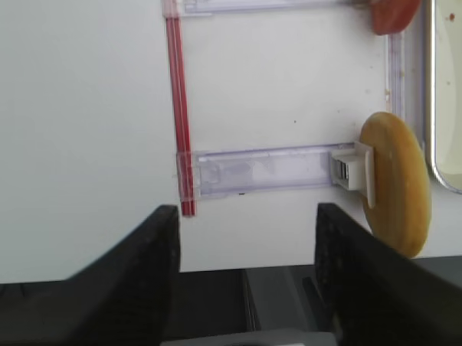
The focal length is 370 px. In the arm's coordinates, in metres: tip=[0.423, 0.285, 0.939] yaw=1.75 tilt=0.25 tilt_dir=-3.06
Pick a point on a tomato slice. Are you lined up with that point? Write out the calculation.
Tomato slice: at (392, 12)
Where the gripper would land: (239, 151)
Error right in the picture ~ 0.097 m
Error up in the picture ~ 0.096 m
Picture right, in the arm's axes = (cos(yaw), sin(yaw)) = (cos(1.75), sin(1.75)) = (-0.178, 0.984)
Picture up, in the arm's axes = (-sin(yaw), cos(yaw)) = (-0.984, -0.178)
Move = error right * picture right + error up * picture up = 0.097 * (-0.178, 0.984) + 0.096 * (-0.984, -0.178) = (-0.112, 0.078) m
Target = tip + move = (0.423, 0.285) + (-0.112, 0.078) = (0.311, 0.363) m
Distance to move = sqrt((-0.112)**2 + 0.078**2) = 0.136 m
Lined up (within 0.02 m)? 0.136 >= 0.02, so no
